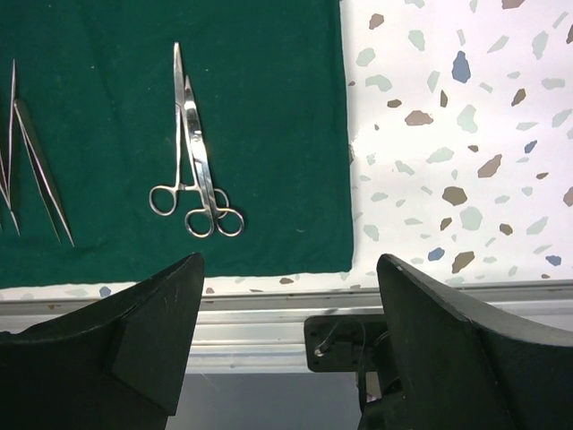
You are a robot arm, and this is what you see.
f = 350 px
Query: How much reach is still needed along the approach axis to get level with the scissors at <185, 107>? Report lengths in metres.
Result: Approx. 0.160 metres.
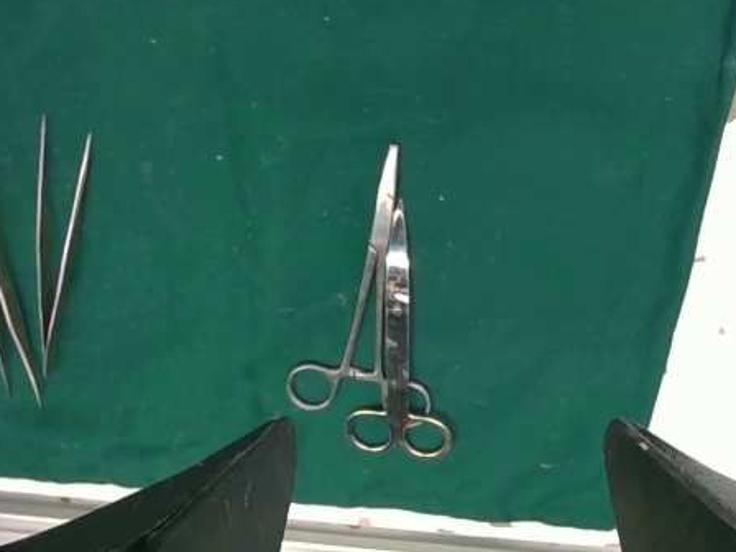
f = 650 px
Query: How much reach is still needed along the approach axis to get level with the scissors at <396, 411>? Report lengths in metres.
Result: Approx. 0.101 metres.
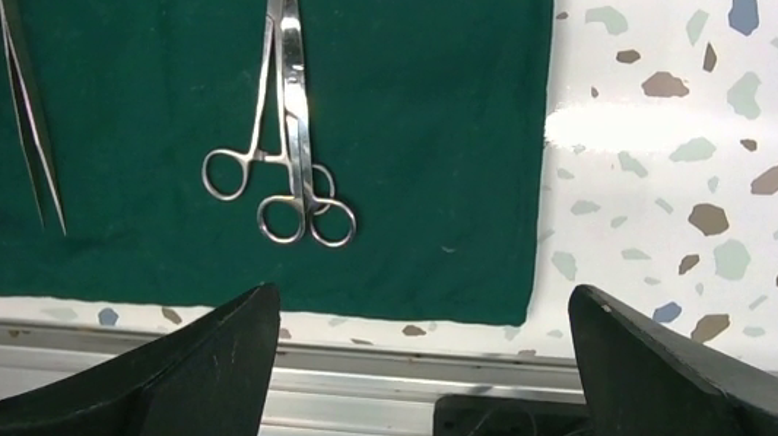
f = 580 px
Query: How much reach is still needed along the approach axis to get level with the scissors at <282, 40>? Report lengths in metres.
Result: Approx. 0.159 metres.
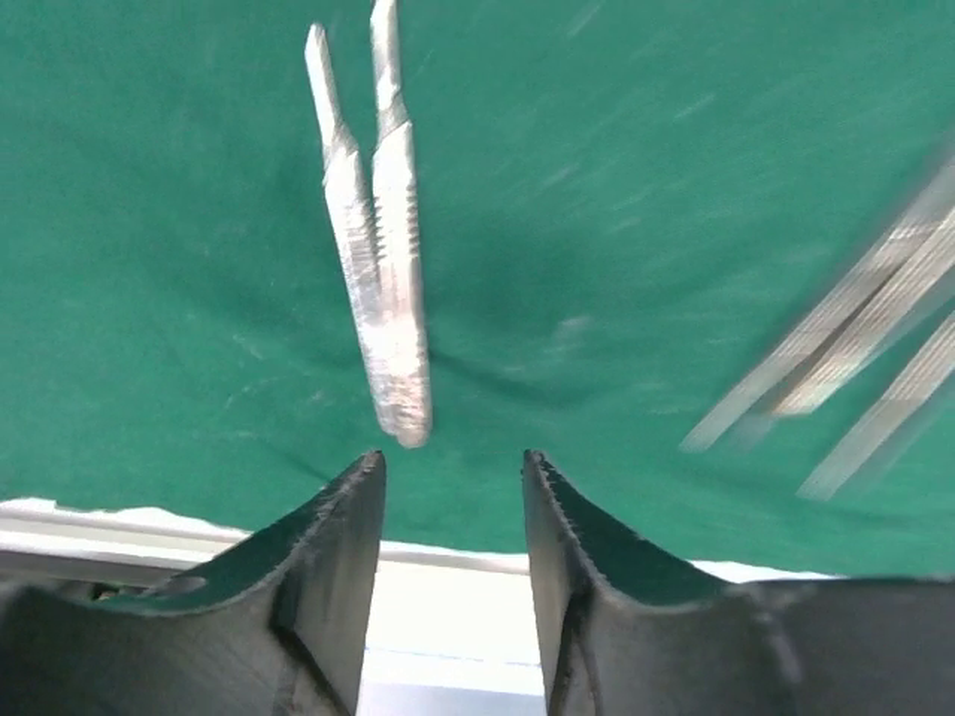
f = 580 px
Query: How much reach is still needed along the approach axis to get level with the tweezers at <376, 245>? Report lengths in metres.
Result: Approx. 0.060 metres.
